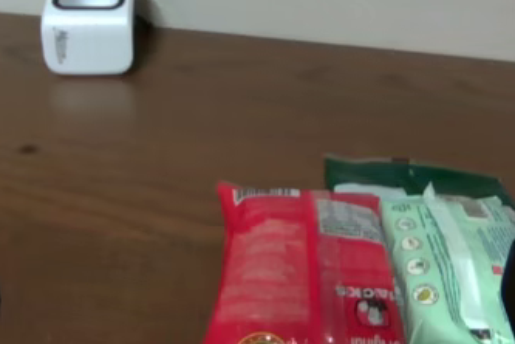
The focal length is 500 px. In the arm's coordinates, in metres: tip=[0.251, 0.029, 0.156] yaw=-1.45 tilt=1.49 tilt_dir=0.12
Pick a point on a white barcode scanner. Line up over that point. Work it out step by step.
White barcode scanner: at (85, 24)
Going straight down, the gripper lands: below the picture
Error right in the picture ≈ -0.151 m
Error up in the picture ≈ 0.391 m
Picture right, in the arm's axes = (cos(yaw), sin(yaw)) = (cos(-1.45), sin(-1.45)) = (0.121, -0.993)
Picture up, in the arm's axes = (-sin(yaw), cos(yaw)) = (0.993, 0.121)
Move = error right × picture right + error up × picture up = -0.151 × (0.121, -0.993) + 0.391 × (0.993, 0.121) = (0.370, 0.197) m
New position = tip + move = (0.251, 0.029) + (0.370, 0.197) = (0.621, 0.226) m
Length of the move = √(0.370² + 0.197²) = 0.419 m
Lined up before moving (within 0.02 m)? 0.419 ≥ 0.02, so no
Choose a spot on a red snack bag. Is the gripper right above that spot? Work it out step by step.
Red snack bag: at (305, 332)
Going straight down, the gripper lands: below the picture
Error right in the picture ≈ 0.033 m
Error up in the picture ≈ 0.089 m
Picture right, in the arm's axes = (cos(yaw), sin(yaw)) = (cos(-1.45), sin(-1.45)) = (0.121, -0.993)
Picture up, in the arm's axes = (-sin(yaw), cos(yaw)) = (0.993, 0.121)
Move = error right × picture right + error up × picture up = 0.033 × (0.121, -0.993) + 0.089 × (0.993, 0.121) = (0.092, -0.022) m
New position = tip + move = (0.251, 0.029) + (0.092, -0.022) = (0.343, 0.007) m
Length of the move = √(0.092² + (-0.022)²) = 0.095 m
Lined up (within 0.02 m)? 0.095 ≥ 0.02, so no
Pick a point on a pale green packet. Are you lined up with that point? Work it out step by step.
Pale green packet: at (453, 233)
Going straight down, the gripper lands: below the picture
Error right in the picture ≈ 0.127 m
Error up in the picture ≈ 0.157 m
Picture right, in the arm's axes = (cos(yaw), sin(yaw)) = (cos(-1.45), sin(-1.45)) = (0.121, -0.993)
Picture up, in the arm's axes = (-sin(yaw), cos(yaw)) = (0.993, 0.121)
Move = error right × picture right + error up × picture up = 0.127 × (0.121, -0.993) + 0.157 × (0.993, 0.121) = (0.171, -0.107) m
New position = tip + move = (0.251, 0.029) + (0.171, -0.107) = (0.422, -0.078) m
Length of the move = √(0.171² + (-0.107)²) = 0.202 m
Lined up (within 0.02 m)? 0.202 ≥ 0.02, so no
